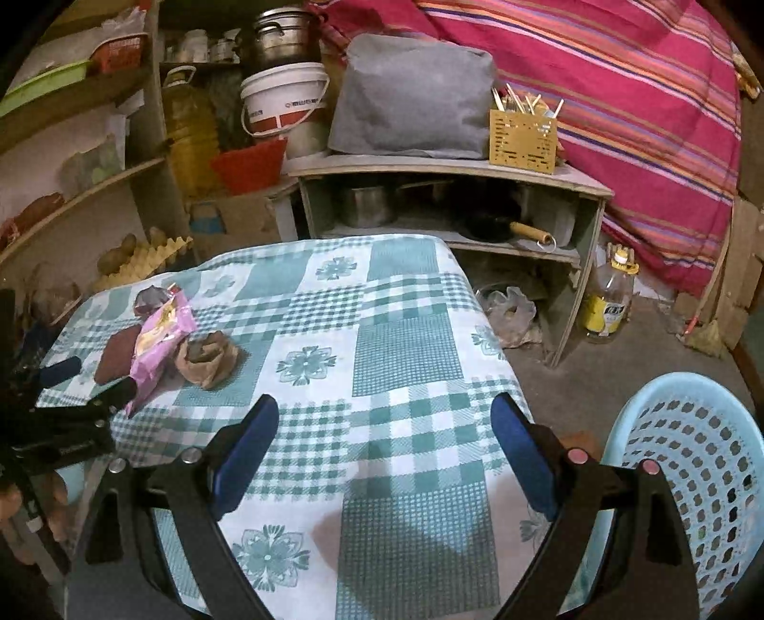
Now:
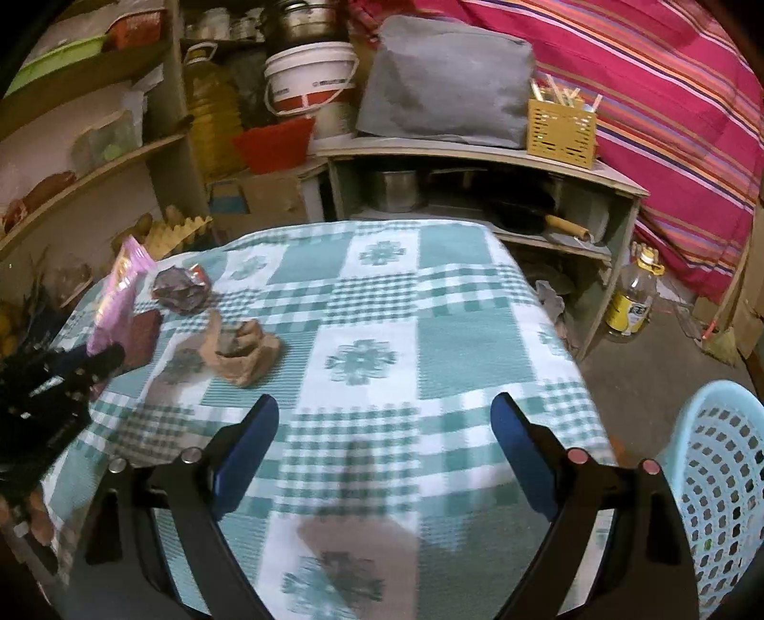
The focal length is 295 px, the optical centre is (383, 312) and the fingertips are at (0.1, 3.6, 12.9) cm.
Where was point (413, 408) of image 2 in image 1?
[346, 404]
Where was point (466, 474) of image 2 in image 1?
[387, 461]
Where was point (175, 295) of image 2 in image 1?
[155, 312]
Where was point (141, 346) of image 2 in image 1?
[125, 357]
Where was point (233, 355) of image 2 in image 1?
[199, 361]
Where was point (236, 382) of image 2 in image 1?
[202, 384]
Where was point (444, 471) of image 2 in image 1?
[368, 459]
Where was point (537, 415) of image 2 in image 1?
[461, 410]
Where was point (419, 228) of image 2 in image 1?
[372, 243]
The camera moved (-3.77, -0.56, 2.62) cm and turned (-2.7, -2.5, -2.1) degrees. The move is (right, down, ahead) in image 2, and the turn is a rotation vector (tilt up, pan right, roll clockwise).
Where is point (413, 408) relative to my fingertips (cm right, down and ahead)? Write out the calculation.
Same point in image 1: (346, 404)
Lens distortion: small
Without the rotation = (346, 404) rotated by (2.7, 2.5, 2.1) degrees = (356, 387)
Shift in x = 356 − 413 = -57 px
Pixels from centre = 356 − 383 = -27 px
Depth = (focal length × move right − pixels from centre × move ahead) / shift = (295 × (-3.77) − (-27) × 2.62) / (-57) = (-1112.15 − (-70.74)) / (-57) = -1041.41 / (-57) = 18.3 cm
Right of the camera ≈ 2.0 cm
Down from the camera ≈ 6.2 cm
Offset = (right, down, depth) − fingertips = (2.0, 6.2, 18.3) − (0.1, 3.6, 12.9) = (1.9, 2.6, 5.4) cm
Between the fingers? no
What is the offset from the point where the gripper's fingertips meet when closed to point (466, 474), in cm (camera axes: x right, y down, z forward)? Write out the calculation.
Same point in image 1: (387, 461)
Lens distortion: too large to triangulate
Estimated depth ≈ 13.6 cm
Right of the camera ≈ 4.4 cm
Down from the camera ≈ 8.6 cm
Offset = (right, down, depth) − fingertips = (4.4, 8.6, 13.6) − (0.1, 3.6, 12.9) = (4.3, 5.0, 0.7) cm
Between the fingers? no
